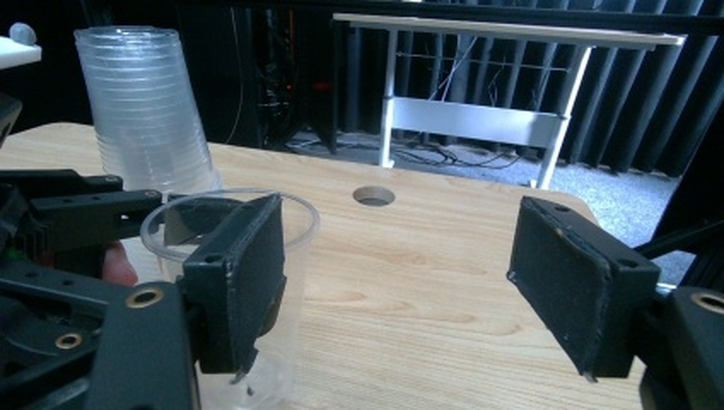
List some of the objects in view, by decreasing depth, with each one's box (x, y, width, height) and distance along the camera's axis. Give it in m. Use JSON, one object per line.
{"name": "white desk", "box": [333, 14, 352, 176], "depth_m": 1.595}
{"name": "clear plastic cup", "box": [92, 101, 106, 25], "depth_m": 0.216}
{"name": "clear plastic cup", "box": [97, 111, 96, 26], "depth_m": 0.209}
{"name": "clear plastic cup", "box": [90, 92, 100, 21], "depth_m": 0.208}
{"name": "clear plastic cup", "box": [96, 121, 109, 43], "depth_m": 0.206}
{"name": "clear plastic cup", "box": [85, 73, 99, 16], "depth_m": 0.205}
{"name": "stack of plastic cups", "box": [75, 26, 145, 167], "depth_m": 0.202}
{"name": "clear plastic cup", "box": [75, 26, 104, 25], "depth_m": 0.194}
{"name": "clear plastic cup", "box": [92, 84, 92, 17], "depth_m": 0.193}
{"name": "clear plastic cup", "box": [82, 60, 99, 19], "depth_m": 0.191}
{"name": "clear plastic cup", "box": [77, 43, 106, 17], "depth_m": 0.187}
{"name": "clear plastic cup", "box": [79, 48, 102, 20], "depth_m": 0.187}

